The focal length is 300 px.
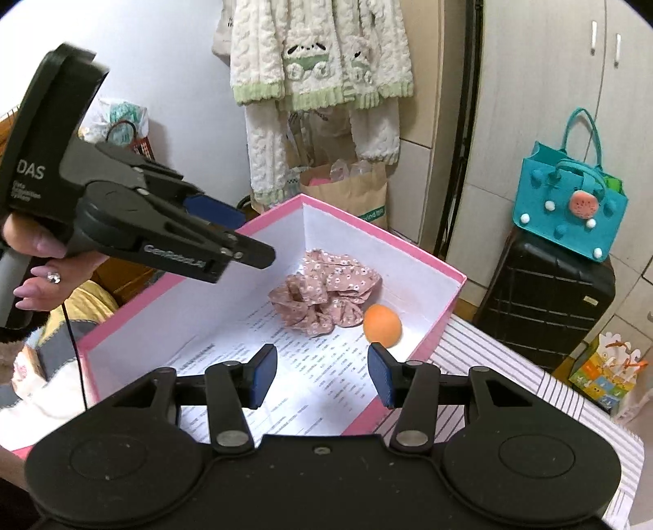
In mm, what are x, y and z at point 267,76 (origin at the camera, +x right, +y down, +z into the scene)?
(-130, -500, 604)

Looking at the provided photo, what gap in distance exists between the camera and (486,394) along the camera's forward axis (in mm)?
69

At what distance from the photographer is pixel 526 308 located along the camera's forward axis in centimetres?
71.7

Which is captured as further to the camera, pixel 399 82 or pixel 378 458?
pixel 399 82

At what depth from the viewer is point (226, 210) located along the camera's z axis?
0.233 meters

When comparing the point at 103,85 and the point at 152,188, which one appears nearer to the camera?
the point at 152,188

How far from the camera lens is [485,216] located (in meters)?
0.884

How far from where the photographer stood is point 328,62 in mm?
657

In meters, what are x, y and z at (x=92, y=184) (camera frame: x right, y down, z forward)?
(-0.113, -0.049, 0.114)

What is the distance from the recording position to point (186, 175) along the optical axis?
4.074 ft

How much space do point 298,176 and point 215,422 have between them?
1191mm

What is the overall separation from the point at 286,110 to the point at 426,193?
0.644m

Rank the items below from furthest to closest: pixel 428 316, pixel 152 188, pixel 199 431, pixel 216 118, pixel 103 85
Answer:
pixel 216 118 → pixel 103 85 → pixel 428 316 → pixel 199 431 → pixel 152 188

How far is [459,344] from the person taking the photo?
319 mm

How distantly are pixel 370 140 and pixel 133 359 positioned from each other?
3.421ft

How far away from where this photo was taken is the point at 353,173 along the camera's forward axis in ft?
3.362

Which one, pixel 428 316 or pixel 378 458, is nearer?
pixel 378 458

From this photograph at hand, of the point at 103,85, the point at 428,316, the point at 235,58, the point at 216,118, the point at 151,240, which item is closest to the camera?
the point at 151,240

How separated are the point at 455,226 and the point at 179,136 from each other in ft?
3.864

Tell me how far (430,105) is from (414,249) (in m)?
0.904

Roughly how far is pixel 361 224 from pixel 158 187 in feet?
0.632

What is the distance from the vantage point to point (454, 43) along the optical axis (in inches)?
28.16

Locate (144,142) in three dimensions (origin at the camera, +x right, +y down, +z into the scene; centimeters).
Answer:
(-67.0, -53.5, 92.6)
